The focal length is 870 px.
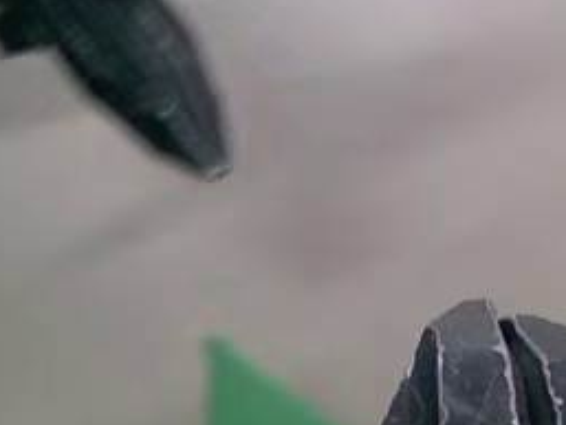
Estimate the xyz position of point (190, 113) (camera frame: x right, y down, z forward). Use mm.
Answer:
(-23, -25, 230)

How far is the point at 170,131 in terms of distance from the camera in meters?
0.229

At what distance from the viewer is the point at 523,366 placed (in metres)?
0.077

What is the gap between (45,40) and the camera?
0.827ft

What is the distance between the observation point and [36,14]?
0.248 meters

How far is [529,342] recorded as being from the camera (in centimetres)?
8.0

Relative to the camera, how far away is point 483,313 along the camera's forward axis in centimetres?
8.5

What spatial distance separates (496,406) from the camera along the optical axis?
70 mm

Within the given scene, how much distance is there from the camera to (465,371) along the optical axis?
7.5 centimetres

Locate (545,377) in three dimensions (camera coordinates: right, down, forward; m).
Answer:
(0.023, 0.015, 0.074)

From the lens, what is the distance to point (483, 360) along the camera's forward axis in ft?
0.249
